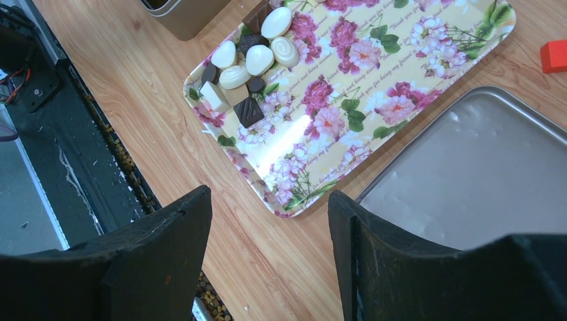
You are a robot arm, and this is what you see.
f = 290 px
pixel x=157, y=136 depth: 368 millimeters
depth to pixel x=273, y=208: 295 millimeters
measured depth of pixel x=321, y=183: 297 millimeters
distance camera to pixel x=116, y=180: 376 millimeters
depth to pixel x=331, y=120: 303 millimeters
